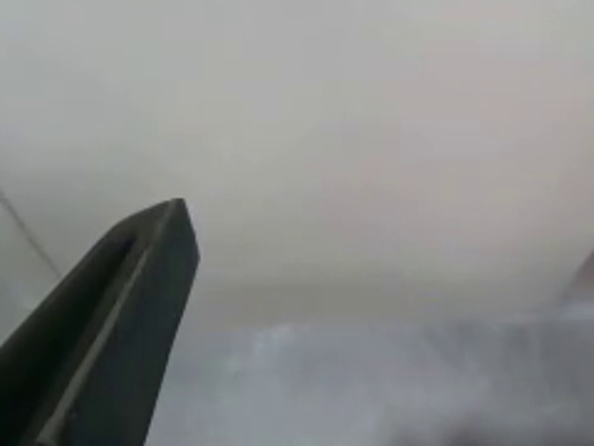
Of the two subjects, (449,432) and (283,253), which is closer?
(283,253)

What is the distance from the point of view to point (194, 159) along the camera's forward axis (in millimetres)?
403

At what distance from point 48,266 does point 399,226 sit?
20.6 centimetres

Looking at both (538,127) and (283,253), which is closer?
(538,127)

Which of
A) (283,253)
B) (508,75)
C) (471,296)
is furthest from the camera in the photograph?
(471,296)

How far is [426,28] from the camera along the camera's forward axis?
32.7 centimetres

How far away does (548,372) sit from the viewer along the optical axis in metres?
0.78

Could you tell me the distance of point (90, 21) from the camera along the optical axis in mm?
312

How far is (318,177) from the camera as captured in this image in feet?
1.41

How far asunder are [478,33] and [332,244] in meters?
0.20

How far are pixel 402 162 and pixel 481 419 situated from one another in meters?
0.43

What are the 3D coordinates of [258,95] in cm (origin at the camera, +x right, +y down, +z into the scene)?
(-1.5, -5.4, 35.9)

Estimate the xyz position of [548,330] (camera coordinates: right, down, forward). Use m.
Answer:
(0.258, 0.111, 0.799)

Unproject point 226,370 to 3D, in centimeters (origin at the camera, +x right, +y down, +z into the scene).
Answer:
(-6.3, 13.9, 77.4)

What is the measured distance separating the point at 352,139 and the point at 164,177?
0.09 meters

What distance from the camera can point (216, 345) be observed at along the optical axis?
78.6cm

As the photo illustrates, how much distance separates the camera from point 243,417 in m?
0.76

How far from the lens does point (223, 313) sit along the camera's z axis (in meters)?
0.60

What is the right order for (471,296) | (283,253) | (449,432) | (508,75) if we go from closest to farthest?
(508,75) → (283,253) → (471,296) → (449,432)

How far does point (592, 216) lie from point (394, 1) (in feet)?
0.88

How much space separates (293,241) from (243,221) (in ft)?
0.14

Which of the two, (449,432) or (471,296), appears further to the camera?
(449,432)

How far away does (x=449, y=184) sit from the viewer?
1.477ft
